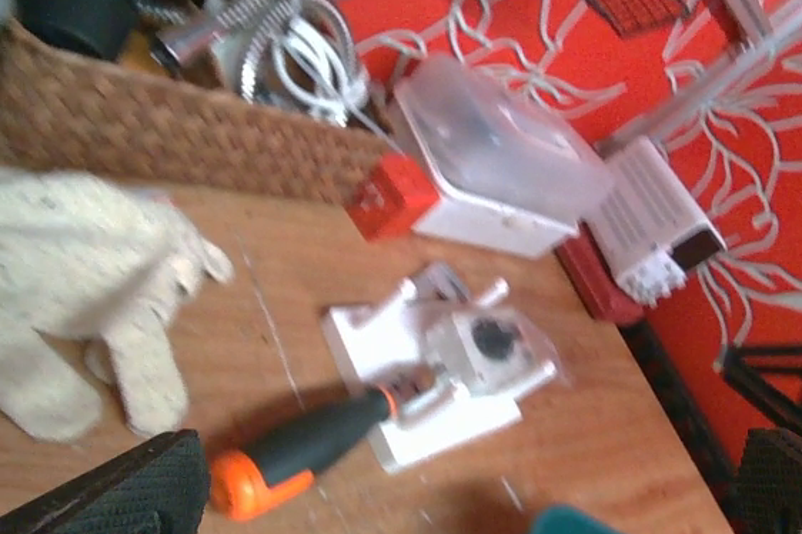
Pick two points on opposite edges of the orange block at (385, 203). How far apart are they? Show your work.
Actual span ≈ 8.0 cm
Opposite edges: (360, 229), (420, 169)
Span in pixels = sqrt((420 - 360)^2 + (229 - 169)^2) = 85 px
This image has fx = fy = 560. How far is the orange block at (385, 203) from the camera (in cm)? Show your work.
Depth = focal length * actual span / span in pixels = 560 * 8.0 / 85 = 52.7 cm
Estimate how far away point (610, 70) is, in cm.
77.4
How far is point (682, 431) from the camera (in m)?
0.782
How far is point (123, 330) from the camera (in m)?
0.268
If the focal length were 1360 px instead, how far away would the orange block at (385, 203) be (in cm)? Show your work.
Depth = focal length * actual span / span in pixels = 1360 * 8.0 / 85 = 128.0 cm
